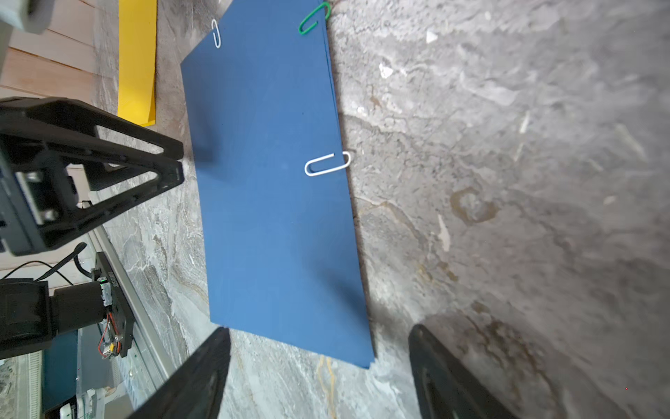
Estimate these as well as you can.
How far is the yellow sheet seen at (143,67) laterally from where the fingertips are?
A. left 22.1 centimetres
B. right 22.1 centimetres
A. left 22.1 centimetres
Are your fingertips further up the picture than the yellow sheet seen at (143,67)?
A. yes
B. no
B. no
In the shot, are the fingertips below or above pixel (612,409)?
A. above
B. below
A. above
